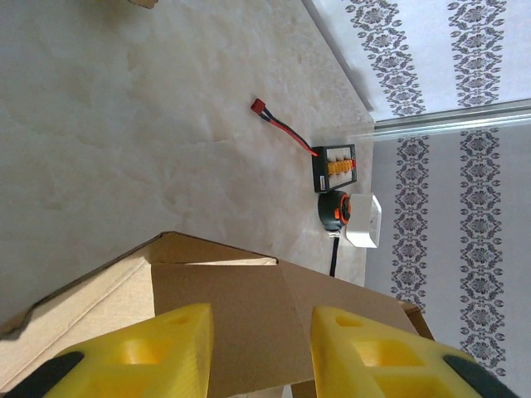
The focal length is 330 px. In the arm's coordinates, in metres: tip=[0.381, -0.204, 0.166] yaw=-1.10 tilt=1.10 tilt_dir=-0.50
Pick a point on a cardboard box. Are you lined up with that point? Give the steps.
Cardboard box: at (69, 315)
Spot straight below the gripper: (23, 275)
Gap right in the image ≈ 0.021 m
Gap up in the image ≈ -0.024 m
Image right, in the arm's axes = (cos(yaw), sin(yaw)) = (cos(-1.10), sin(-1.10)) = (0.454, -0.891)
Image up, in the arm's axes = (-sin(yaw), cos(yaw)) = (0.891, 0.454)
Move = gap right · image right + gap up · image up = 0.021 · (0.454, -0.891) + (-0.024) · (0.891, 0.454) = (-0.012, -0.030) m
Target = tip + move = (0.381, -0.204) + (-0.012, -0.030) = (0.369, -0.234) m
Distance to move = √((-0.012)² + (-0.030)²) = 0.032 m
Lined up (within 0.02 m)? 0.032 ≥ 0.02, so no
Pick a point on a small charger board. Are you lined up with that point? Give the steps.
Small charger board: at (334, 162)
Spot straight below the gripper: (23, 275)
Gap right in the image ≈ 0.389 m
Gap up in the image ≈ 0.124 m
Image right, in the arm's axes = (cos(yaw), sin(yaw)) = (cos(-1.10), sin(-1.10)) = (0.454, -0.891)
Image up, in the arm's axes = (-sin(yaw), cos(yaw)) = (0.891, 0.454)
Move = gap right · image right + gap up · image up = 0.389 · (0.454, -0.891) + 0.124 · (0.891, 0.454) = (0.287, -0.290) m
Target = tip + move = (0.381, -0.204) + (0.287, -0.290) = (0.668, -0.494) m
Distance to move = √(0.287² + (-0.290)²) = 0.408 m
Lined up (within 0.02 m)? 0.408 ≥ 0.02, so no
